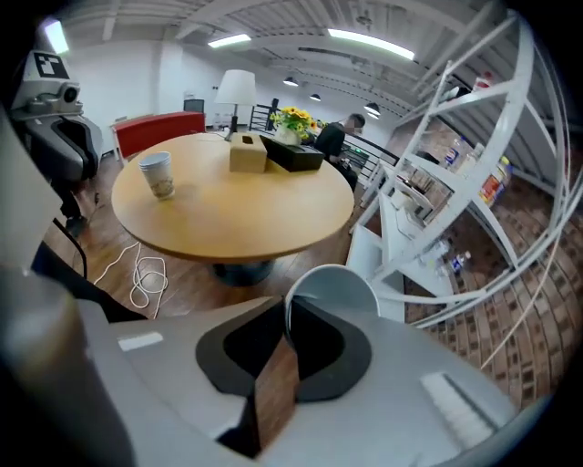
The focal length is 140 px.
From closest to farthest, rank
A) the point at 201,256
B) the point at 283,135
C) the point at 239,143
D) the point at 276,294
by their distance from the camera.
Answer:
1. the point at 201,256
2. the point at 239,143
3. the point at 283,135
4. the point at 276,294

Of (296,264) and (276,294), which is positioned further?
(296,264)

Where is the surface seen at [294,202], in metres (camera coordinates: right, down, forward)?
(0.011, -0.082, 0.368)

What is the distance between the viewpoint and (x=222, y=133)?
68.7 centimetres

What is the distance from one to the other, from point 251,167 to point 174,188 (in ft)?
0.768

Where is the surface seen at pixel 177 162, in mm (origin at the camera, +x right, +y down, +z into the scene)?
(-394, -241, 368)

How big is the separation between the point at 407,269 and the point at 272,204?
0.609m

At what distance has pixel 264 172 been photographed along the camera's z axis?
444 millimetres

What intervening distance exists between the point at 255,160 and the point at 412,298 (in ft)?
2.928

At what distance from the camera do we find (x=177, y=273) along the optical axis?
742mm

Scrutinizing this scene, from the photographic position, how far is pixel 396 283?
3.044ft

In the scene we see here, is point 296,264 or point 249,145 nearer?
point 249,145

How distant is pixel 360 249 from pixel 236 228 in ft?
3.685

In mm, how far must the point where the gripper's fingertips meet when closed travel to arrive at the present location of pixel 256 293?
837

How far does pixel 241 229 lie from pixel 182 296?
2.601 feet

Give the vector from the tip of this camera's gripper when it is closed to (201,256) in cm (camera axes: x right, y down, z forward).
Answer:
(-13.9, -1.3, 9.5)

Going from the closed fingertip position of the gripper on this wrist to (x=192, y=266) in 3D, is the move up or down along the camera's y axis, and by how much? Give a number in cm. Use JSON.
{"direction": "down", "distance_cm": 18.8}

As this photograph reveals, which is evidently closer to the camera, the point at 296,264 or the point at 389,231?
the point at 389,231

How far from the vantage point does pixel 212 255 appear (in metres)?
0.205

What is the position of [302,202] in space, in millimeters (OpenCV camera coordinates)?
(34, -84, 378)

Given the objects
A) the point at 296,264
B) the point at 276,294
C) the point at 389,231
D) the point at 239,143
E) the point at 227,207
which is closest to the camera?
the point at 227,207

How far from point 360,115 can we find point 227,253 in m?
1.709

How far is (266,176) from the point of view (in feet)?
1.401

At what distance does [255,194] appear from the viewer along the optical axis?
345mm

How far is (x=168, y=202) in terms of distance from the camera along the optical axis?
249 millimetres

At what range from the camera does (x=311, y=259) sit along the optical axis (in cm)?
113.8

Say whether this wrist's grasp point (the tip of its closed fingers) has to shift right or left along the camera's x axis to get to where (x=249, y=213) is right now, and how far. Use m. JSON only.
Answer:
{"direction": "left", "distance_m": 0.084}
